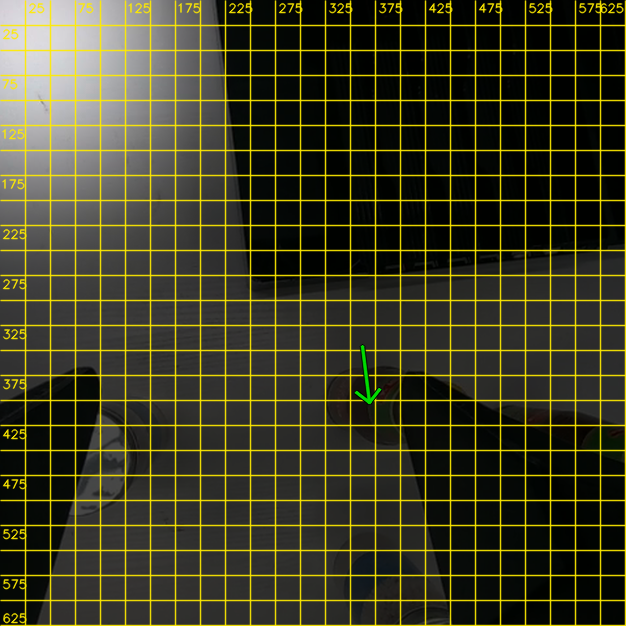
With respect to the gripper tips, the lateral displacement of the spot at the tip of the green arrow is 67 mm to the right.
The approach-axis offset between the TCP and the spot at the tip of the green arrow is 78 mm.
